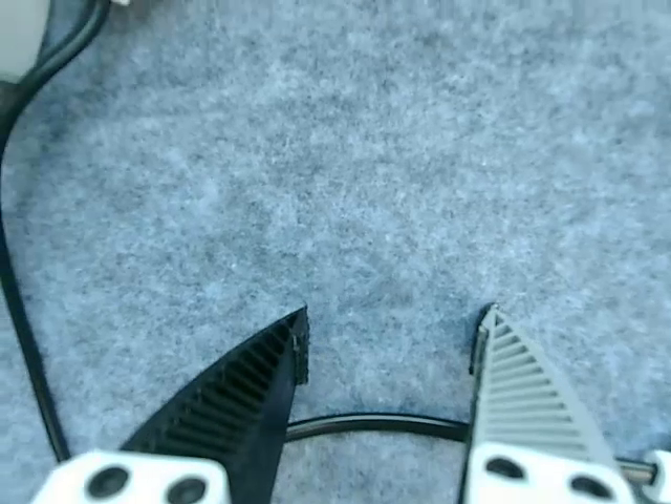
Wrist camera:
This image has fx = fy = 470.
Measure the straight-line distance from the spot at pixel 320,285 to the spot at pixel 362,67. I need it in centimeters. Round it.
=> 7 centimeters
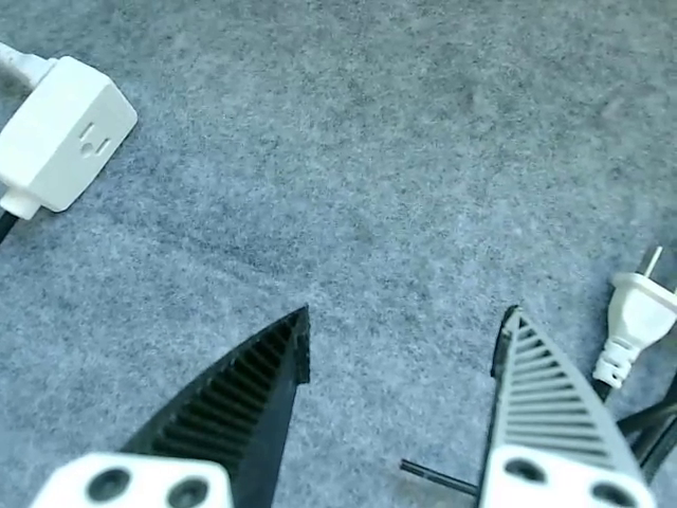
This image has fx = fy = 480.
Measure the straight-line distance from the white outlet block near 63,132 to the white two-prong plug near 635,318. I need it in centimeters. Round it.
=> 20 centimeters
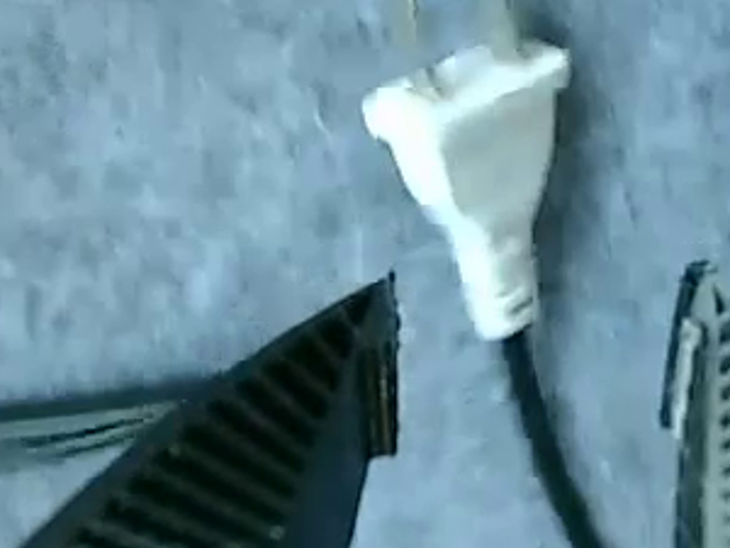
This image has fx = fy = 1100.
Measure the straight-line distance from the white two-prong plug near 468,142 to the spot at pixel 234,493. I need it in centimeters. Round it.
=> 6 centimeters
